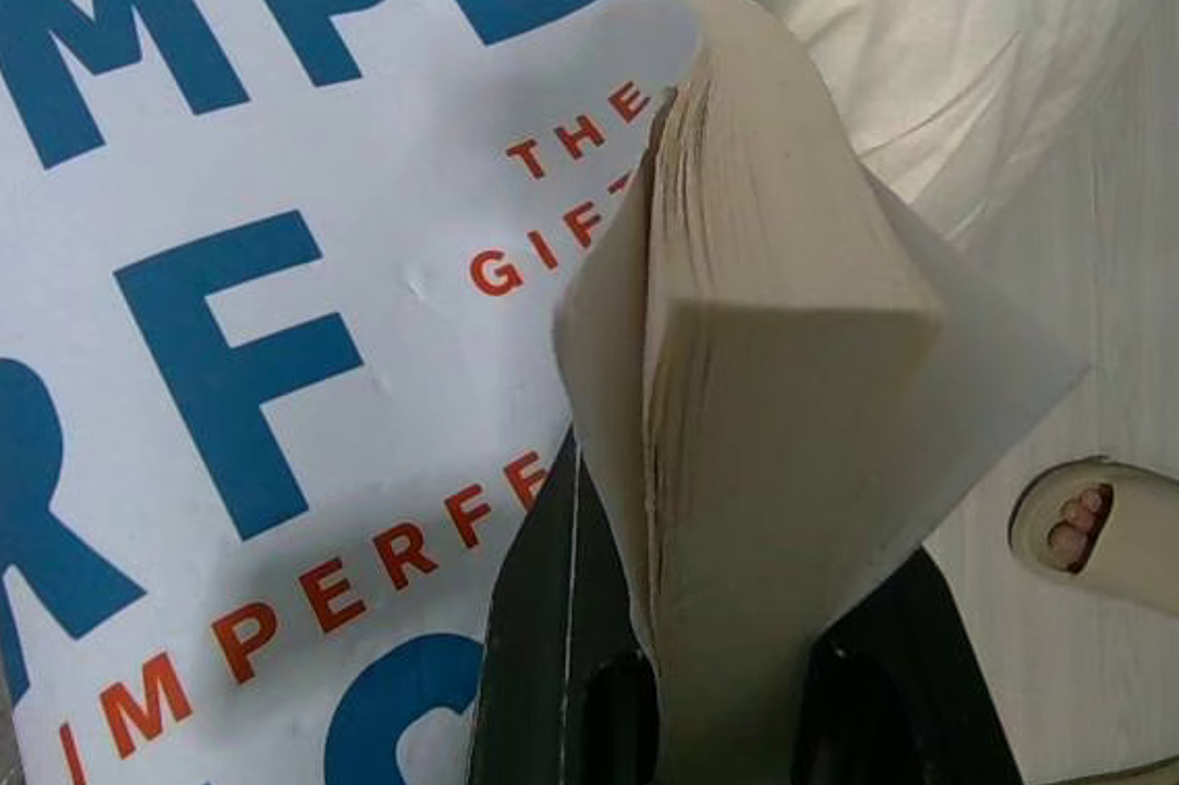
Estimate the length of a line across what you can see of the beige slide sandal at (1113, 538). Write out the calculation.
Actual size ≈ 10.6 cm
Opposite edges: (1098, 591), (1134, 466)
Size in the image = √((1134 - 1098)² + (591 - 466)²) = 130 px
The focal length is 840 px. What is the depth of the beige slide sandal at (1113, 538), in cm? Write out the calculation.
Distance from the camera = focal length × actual size / size in the image = 840 × 10.6 / 130 = 68.5 cm
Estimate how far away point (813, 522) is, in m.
0.063
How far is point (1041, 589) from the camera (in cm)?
67.4
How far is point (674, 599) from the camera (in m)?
0.063
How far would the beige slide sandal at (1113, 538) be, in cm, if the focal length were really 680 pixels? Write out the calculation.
Distance from the camera = focal length × actual size / size in the image = 680 × 10.6 / 130 = 55.4 cm
